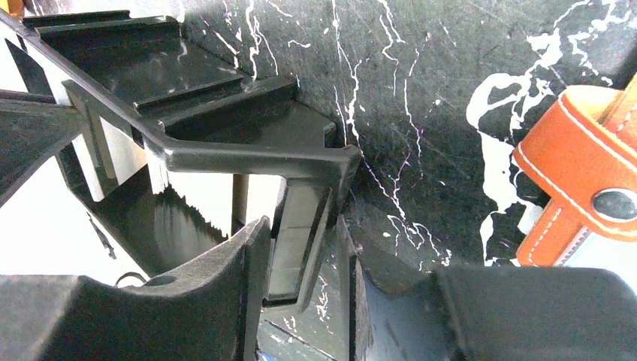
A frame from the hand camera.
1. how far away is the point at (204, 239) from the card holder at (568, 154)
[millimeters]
About 180 millimeters
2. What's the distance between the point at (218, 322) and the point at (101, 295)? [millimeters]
About 37 millimeters
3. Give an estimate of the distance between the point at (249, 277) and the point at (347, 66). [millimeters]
About 93 millimeters
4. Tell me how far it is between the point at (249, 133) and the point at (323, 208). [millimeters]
About 45 millimeters
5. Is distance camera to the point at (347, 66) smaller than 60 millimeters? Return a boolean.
False
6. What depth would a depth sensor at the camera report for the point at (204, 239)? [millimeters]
About 197 millimeters
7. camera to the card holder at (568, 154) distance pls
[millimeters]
About 85 millimeters
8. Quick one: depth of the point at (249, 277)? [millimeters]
About 102 millimeters
